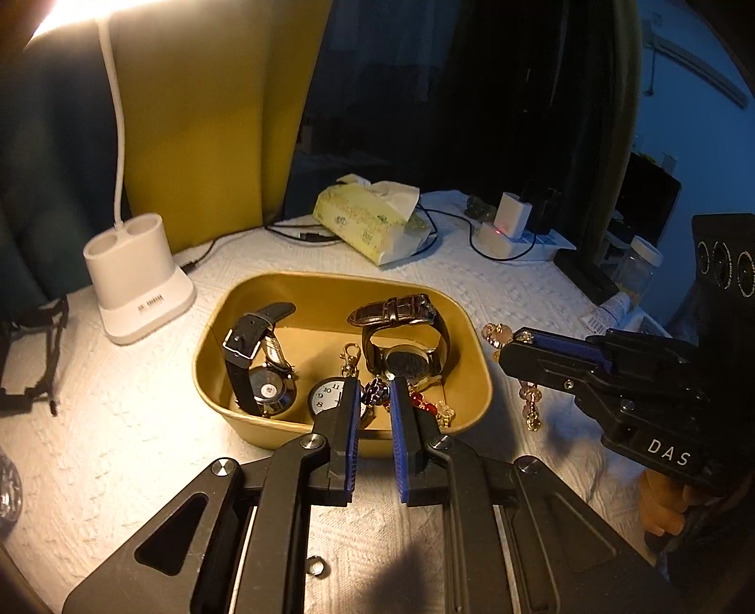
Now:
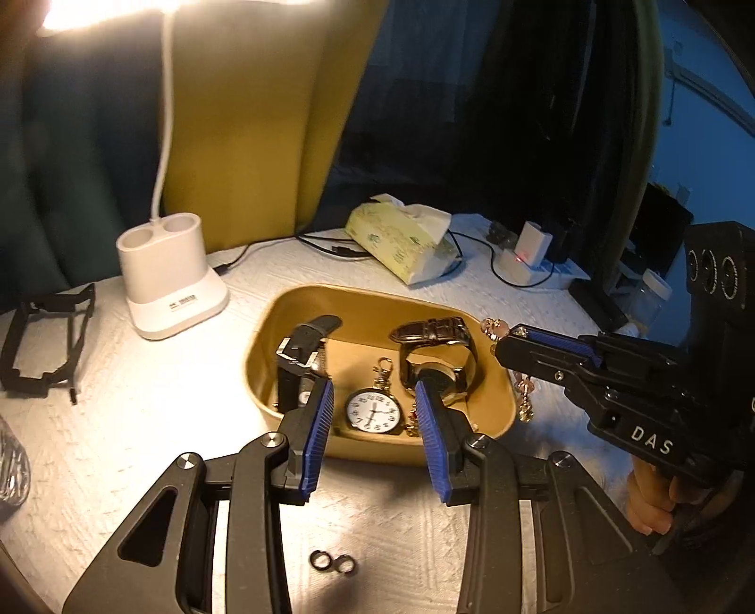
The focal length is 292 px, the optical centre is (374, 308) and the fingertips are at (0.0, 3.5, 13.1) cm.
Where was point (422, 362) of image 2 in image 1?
[391, 345]
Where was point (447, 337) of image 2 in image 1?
[409, 316]
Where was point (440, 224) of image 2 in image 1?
[408, 200]
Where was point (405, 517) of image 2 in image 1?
[378, 514]
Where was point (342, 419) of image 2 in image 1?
[306, 411]
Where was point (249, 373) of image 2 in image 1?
[200, 369]
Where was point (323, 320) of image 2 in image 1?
[274, 308]
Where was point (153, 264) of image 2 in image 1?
[119, 269]
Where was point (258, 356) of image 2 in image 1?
[213, 351]
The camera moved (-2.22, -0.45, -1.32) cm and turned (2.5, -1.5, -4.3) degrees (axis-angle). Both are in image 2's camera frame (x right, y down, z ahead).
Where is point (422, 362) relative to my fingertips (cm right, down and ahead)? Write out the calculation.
Match in image 1: (391, 345)
Lens distortion: small
Without the rotation = (391, 345) rotated by (-2.5, 1.5, 4.3) degrees = (395, 360)
Parallax in x = 395 - 422 = -27 px
Pixels from centre = 395 - 374 = 21 px
Depth = (focal length * move right - pixels from centre * move ahead) / parallax = (292 * (-2.22) - 21 * (-1.32)) / (-27) = (-648.24 - (-27.72)) / (-27) = -620.52 / (-27) = 23.0 cm
Right of the camera: about 3.9 cm
Down from the camera: about 4.4 cm
Offset = (right, down, depth) - fingertips = (3.9, 4.4, 23.0) - (0.0, 3.5, 13.1) = (3.9, 0.9, 9.9) cm
Would closing now pinch that exact spot? no
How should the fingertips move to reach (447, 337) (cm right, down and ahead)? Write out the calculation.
Match in image 1: (409, 316)
Lens distortion: too large to triangulate
Estimated depth: about 17.5 cm
Right of the camera = (x - centre x) * depth / focal length = (447 - 374) * 17.5 / 292 = 4.4 cm
Down from the camera = (y - centre y) * depth / focal length = (337 - 308) * 17.5 / 292 = 1.7 cm
Offset = (right, down, depth) - fingertips = (4.4, 1.7, 17.5) - (0.0, 3.5, 13.1) = (4.4, -1.8, 4.4) cm
Would closing now pinch that exact spot? no
